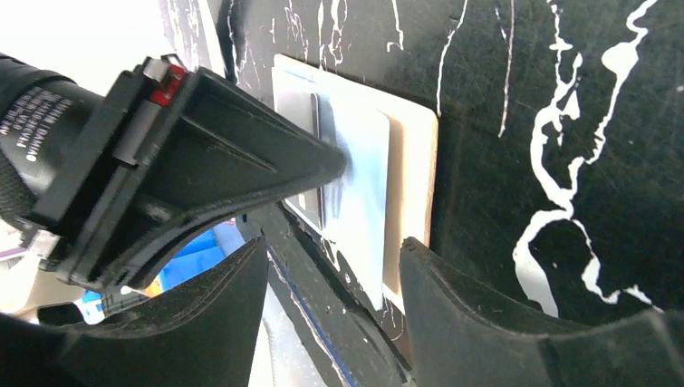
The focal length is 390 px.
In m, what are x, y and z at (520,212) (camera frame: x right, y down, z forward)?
(0.057, 0.006, 0.126)

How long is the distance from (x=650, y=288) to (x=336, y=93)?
144 mm

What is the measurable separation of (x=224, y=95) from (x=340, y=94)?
0.179ft

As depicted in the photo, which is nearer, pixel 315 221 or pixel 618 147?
pixel 618 147

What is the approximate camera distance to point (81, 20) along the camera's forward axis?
0.619 meters

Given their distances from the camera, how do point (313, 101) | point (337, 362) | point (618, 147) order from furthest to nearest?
point (337, 362), point (313, 101), point (618, 147)

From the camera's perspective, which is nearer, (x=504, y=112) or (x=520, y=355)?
(x=520, y=355)

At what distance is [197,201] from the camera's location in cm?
17.2

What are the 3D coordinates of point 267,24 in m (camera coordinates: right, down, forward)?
(-0.050, -0.114, 0.263)

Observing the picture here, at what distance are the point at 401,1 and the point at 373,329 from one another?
19.7cm

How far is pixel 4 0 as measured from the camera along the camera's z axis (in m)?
0.572

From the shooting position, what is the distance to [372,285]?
203 millimetres

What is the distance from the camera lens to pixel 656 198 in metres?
0.091

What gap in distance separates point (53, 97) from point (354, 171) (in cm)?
13.3

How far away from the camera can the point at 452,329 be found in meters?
0.081

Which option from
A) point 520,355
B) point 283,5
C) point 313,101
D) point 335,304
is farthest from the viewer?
point 335,304

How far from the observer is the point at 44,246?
13.4 centimetres

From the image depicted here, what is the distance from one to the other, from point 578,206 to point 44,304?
7.82 inches

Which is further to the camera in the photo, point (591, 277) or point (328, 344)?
point (328, 344)

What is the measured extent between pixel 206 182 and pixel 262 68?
0.149m

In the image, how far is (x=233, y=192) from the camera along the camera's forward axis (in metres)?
0.177

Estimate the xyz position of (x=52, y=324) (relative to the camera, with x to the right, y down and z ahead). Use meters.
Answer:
(-0.126, 0.057, 0.167)

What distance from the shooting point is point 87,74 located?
0.665 meters
